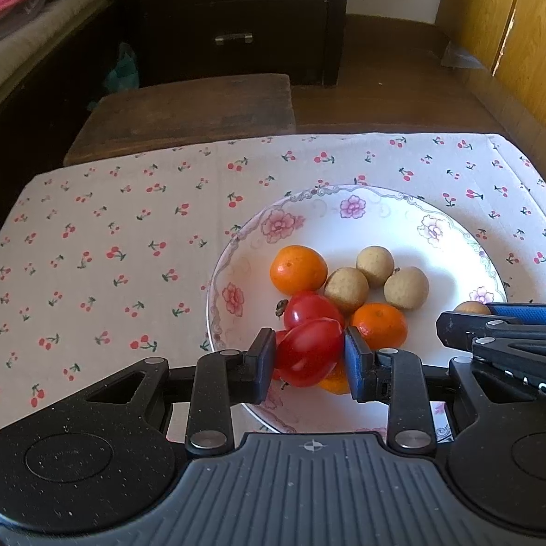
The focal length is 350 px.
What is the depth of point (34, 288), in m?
0.222
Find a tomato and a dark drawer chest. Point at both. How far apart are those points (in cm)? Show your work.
Tomato: at (307, 354), depth: about 14.2 cm
Dark drawer chest: at (204, 9), depth: about 65.3 cm
Offset in the image plane: about 69.1 cm
Depth offset = 65.3 - 14.2 = 51.1 cm
Total distance = sqrt(offset in the image plane^2 + depth offset^2) = sqrt(69.1^2 + 51.1^2) = 85.9 cm
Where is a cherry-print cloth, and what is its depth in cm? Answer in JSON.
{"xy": [93, 281], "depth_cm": 23.5}
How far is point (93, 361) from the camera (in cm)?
19.5
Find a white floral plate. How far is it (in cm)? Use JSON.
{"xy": [335, 220], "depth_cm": 25.9}
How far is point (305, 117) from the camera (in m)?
0.804
